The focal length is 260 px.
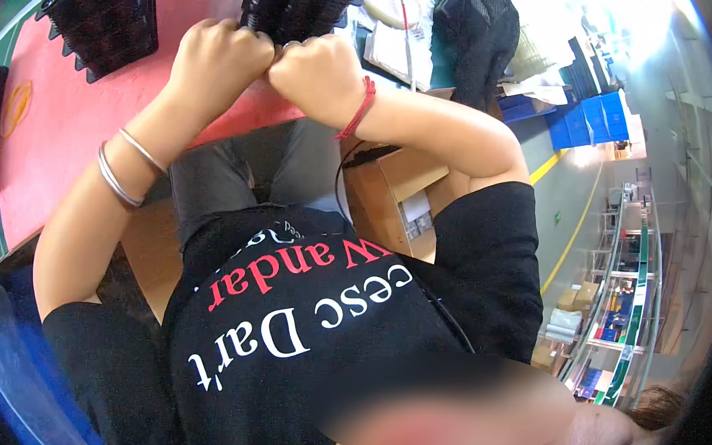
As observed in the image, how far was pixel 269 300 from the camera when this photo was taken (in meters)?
0.194

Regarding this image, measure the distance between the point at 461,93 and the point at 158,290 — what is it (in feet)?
1.705

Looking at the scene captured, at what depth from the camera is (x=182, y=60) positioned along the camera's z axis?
0.126 meters

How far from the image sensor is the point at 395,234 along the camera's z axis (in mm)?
935

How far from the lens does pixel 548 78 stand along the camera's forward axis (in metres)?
0.557

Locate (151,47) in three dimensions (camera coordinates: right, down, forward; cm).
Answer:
(-22.1, -18.8, 16.4)

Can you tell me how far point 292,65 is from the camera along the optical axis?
16.7cm

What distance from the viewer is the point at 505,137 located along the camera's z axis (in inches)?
9.92

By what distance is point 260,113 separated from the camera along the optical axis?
23.4 cm

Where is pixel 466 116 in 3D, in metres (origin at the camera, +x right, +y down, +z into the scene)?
(0.116, -0.107, 0.233)

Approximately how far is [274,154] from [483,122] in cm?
49.5

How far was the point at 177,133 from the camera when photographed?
0.147 metres

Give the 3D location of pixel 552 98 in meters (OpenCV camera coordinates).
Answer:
(0.636, -0.374, 0.578)

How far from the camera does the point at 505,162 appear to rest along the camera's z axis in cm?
25.6
